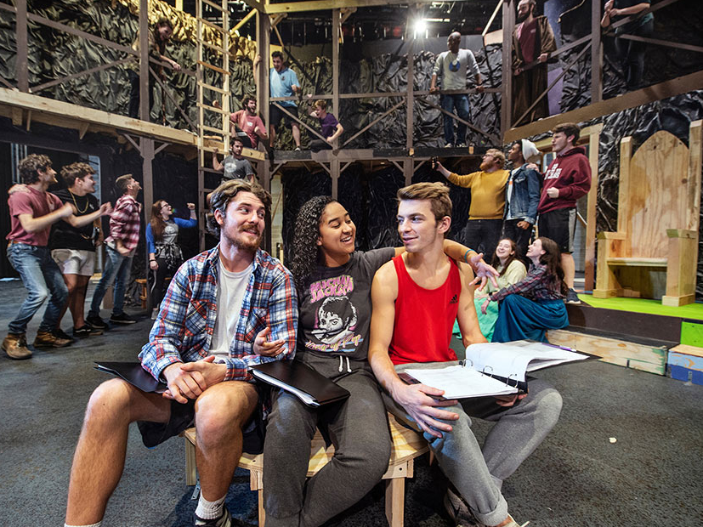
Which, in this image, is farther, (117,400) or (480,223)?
(480,223)

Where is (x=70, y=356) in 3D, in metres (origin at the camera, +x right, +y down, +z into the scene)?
(-3.11, 1.03, 4.12)

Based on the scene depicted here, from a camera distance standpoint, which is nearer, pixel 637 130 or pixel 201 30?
pixel 637 130

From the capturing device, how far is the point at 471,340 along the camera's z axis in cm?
186

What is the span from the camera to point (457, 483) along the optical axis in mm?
1337

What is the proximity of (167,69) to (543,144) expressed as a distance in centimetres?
697

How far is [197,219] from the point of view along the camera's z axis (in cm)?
710

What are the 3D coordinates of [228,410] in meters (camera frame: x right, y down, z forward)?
(-0.45, 0.54, 1.35)

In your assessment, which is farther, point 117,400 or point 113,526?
point 113,526

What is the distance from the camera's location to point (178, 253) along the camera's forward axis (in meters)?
6.50

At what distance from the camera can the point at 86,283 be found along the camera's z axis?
16.6 ft

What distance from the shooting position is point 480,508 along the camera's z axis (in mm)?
1325

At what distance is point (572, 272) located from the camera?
15.9 feet

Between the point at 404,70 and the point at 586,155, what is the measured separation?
5331 millimetres

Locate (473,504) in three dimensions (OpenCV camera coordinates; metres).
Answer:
(0.44, 0.87, 1.34)

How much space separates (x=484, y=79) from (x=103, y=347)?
8.87 m

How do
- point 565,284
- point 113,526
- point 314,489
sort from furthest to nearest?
point 565,284, point 113,526, point 314,489

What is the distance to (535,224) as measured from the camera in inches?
213

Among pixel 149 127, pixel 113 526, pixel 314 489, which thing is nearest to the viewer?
pixel 314 489

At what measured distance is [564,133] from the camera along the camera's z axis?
4.85 meters

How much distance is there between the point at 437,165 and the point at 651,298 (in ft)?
12.5

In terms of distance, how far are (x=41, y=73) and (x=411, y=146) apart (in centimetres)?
617

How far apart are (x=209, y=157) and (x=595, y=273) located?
6.90 meters
